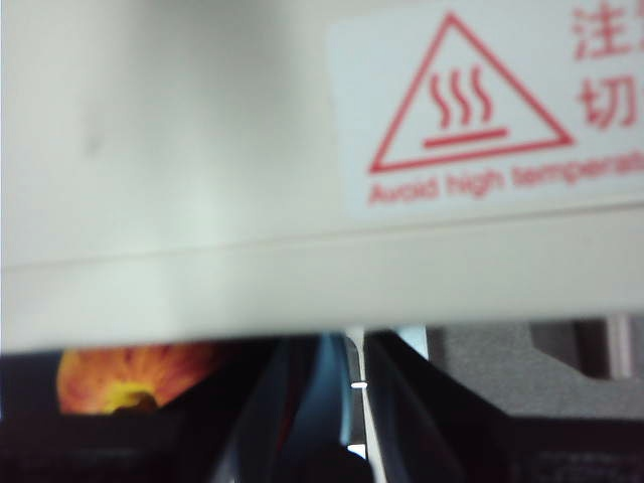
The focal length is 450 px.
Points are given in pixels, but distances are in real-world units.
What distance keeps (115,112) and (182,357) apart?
0.256 ft

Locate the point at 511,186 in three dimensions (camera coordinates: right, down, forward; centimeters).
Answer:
(1.9, -0.6, 4.7)

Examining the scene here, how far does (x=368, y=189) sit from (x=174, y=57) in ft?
0.093

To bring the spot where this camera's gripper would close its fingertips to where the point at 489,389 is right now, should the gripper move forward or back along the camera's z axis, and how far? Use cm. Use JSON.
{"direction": "forward", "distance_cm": 11.0}

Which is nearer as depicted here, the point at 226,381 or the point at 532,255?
the point at 532,255

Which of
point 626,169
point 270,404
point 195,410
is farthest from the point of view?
point 270,404

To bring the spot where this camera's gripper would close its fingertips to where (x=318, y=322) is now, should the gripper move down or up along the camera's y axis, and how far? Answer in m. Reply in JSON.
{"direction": "up", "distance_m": 0.016}

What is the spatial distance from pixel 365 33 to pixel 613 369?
0.240ft

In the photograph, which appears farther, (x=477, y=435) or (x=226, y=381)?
(x=226, y=381)

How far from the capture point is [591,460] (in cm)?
5.3

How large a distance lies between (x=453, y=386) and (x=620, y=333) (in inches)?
1.23

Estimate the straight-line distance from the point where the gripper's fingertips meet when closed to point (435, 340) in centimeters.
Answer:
13.2

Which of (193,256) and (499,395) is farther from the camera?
(499,395)

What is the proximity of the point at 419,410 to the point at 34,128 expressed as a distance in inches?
2.94

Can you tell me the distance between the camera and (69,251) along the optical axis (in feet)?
0.193

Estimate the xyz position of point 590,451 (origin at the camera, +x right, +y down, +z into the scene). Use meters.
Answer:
(0.031, 0.025, 0.054)

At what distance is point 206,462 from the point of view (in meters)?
0.064

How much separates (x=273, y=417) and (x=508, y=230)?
0.078 m

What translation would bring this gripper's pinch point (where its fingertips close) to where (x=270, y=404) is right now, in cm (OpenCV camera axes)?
(-1.3, 1.1, -3.2)

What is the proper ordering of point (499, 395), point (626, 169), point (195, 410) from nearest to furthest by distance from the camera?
point (626, 169)
point (195, 410)
point (499, 395)

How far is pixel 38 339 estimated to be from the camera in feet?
0.200

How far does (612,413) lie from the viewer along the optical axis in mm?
233

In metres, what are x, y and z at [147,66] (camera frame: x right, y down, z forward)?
(-0.022, -0.021, 0.055)

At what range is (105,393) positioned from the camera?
12.4cm

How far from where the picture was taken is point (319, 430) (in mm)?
124

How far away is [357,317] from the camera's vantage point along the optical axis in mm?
52

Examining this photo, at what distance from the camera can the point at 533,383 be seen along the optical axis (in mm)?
240
